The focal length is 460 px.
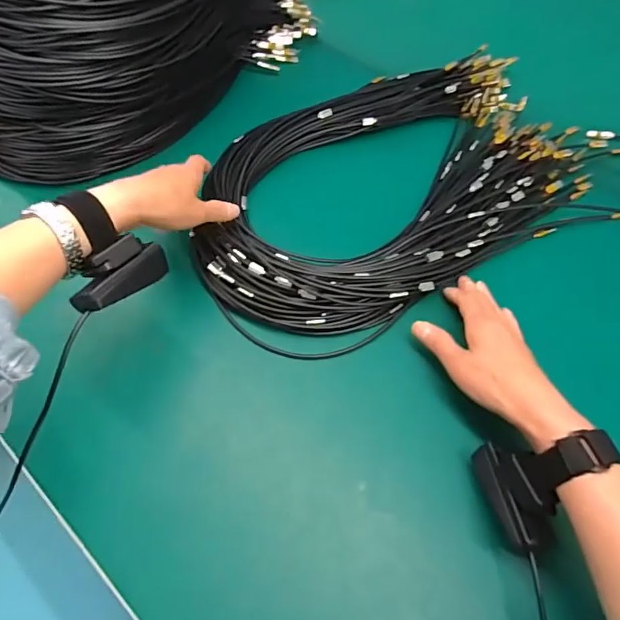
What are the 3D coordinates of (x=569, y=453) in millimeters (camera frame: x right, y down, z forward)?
(165, 90, 320)

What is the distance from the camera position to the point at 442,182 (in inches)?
21.46

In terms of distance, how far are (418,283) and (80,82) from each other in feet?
1.293

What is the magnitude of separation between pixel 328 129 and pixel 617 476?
1.427 feet

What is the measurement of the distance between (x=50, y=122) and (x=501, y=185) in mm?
503

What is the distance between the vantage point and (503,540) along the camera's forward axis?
1.195ft

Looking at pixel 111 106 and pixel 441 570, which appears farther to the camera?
pixel 111 106

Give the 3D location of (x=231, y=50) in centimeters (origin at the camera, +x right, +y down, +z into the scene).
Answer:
(-10.6, -34.8, 58.5)

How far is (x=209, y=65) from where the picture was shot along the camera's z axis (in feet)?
1.812

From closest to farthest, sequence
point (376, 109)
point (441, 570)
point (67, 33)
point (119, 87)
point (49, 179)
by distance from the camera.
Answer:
point (441, 570), point (67, 33), point (119, 87), point (49, 179), point (376, 109)

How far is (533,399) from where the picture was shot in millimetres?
351

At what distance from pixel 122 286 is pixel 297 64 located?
0.535 m

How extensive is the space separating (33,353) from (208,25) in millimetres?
434

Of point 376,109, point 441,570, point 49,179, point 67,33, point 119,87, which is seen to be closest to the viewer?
point 441,570

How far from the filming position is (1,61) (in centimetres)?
41.1

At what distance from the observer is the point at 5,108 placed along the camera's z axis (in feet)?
1.490

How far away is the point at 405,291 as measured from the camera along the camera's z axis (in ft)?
1.457

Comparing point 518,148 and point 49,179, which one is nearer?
point 49,179

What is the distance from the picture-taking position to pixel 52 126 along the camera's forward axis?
0.459 m

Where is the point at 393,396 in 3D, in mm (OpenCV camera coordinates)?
(71, 73, 423)

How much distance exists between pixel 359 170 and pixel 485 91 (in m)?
0.208

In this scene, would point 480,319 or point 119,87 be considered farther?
point 119,87

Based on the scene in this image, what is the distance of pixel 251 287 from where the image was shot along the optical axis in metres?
0.435
